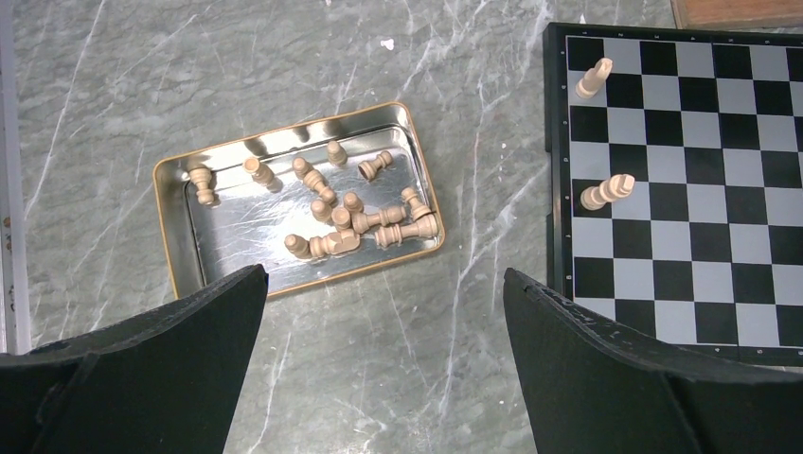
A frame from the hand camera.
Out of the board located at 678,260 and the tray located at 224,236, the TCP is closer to the tray.
